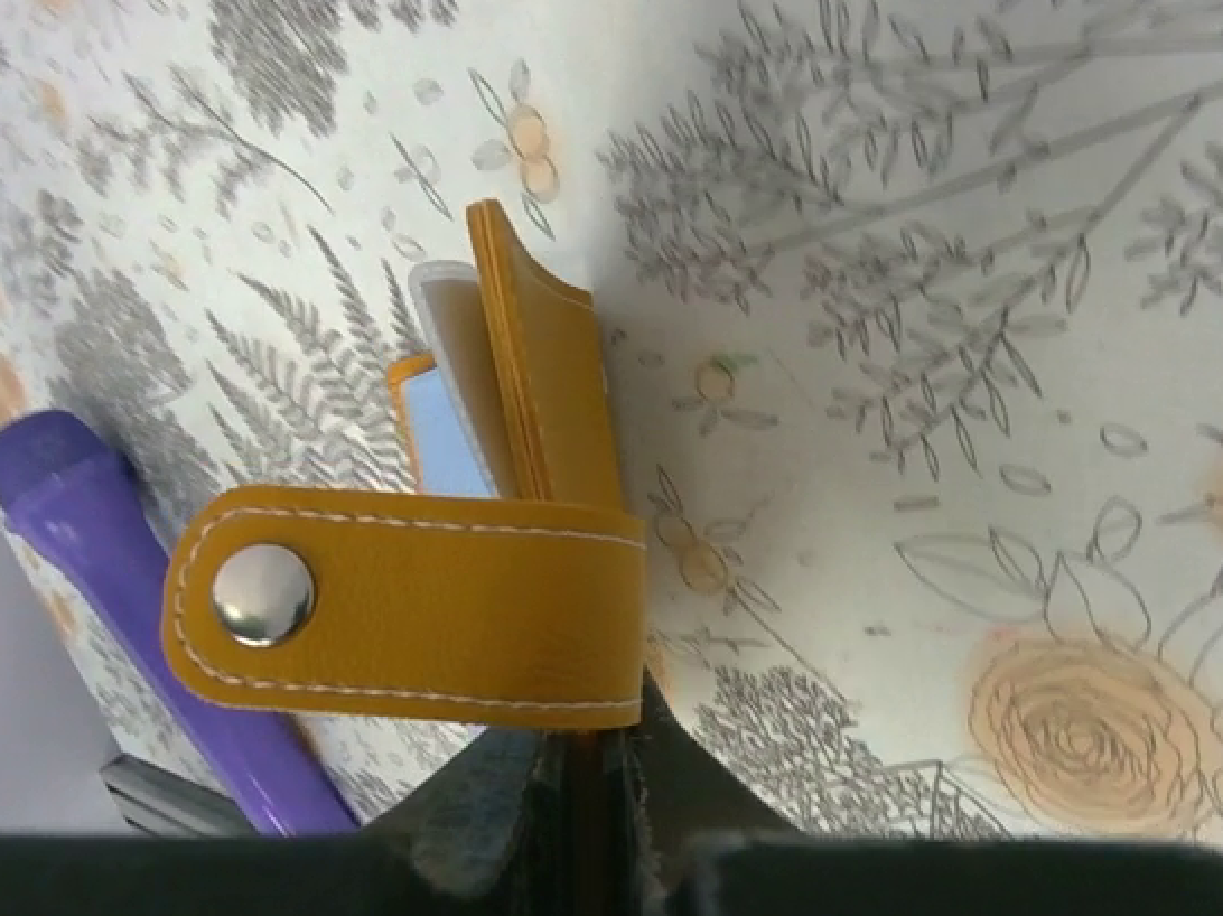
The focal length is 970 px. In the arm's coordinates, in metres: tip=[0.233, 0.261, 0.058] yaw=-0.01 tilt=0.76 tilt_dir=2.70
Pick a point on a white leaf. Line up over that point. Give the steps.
White leaf: pixel (1096, 605)
Spot straight below the gripper: (779, 523)
Offset right in the image ≈ 0.056 m
Offset up in the image ≈ 0.008 m, ignoring height (the point only appears below the landing spot because of the viewpoint)
Image right, in the arm's axes = (cos(yaw), sin(yaw)) = (cos(-0.01), sin(-0.01)) = (1.000, -0.010)
Image up, in the arm's axes = (-sin(yaw), cos(yaw)) = (0.010, 1.000)
Move = offset right × image right + offset up × image up = 0.056 × (1.000, -0.010) + 0.008 × (0.010, 1.000) = (0.056, 0.007) m
New position = tip + move = (0.233, 0.261) + (0.056, 0.007) = (0.289, 0.268) m
Distance to move = √(0.056² + 0.007²) = 0.056 m
Lined up already (within 0.02 m)? 0.056 ≥ 0.02, so no
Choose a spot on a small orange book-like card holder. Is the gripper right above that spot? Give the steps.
Small orange book-like card holder: pixel (475, 614)
Spot straight below the gripper: (779, 523)
Offset right in the image ≈ 0.019 m, ignoring height (the point only appears left of the landing spot because of the viewpoint)
Offset up in the image ≈ 0.041 m, ignoring height (the point only appears below the landing spot because of the viewpoint)
Image right, in the arm's axes = (cos(yaw), sin(yaw)) = (cos(-0.01), sin(-0.01)) = (1.000, -0.010)
Image up, in the arm's axes = (-sin(yaw), cos(yaw)) = (0.010, 1.000)
Move = offset right × image right + offset up × image up = 0.019 × (1.000, -0.010) + 0.041 × (0.010, 1.000) = (0.019, 0.041) m
New position = tip + move = (0.233, 0.261) + (0.019, 0.041) = (0.252, 0.302) m
Distance to move = √(0.019² + 0.041²) = 0.045 m
Lined up (within 0.02 m)? 0.045 ≥ 0.02, so no
